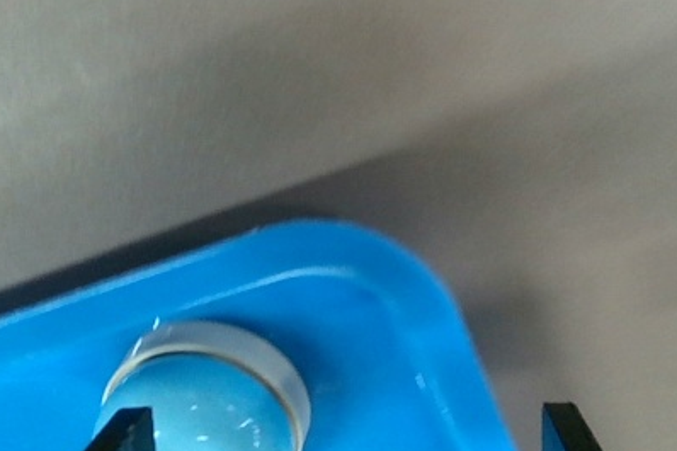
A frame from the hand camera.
Prompt: Before grasping the bell seen at (203, 429), should you move the gripper right?
Response: no

Prompt: would 0.2 inches of forward travel leave the gripper short of the bell seen at (203, 429)
Response: yes

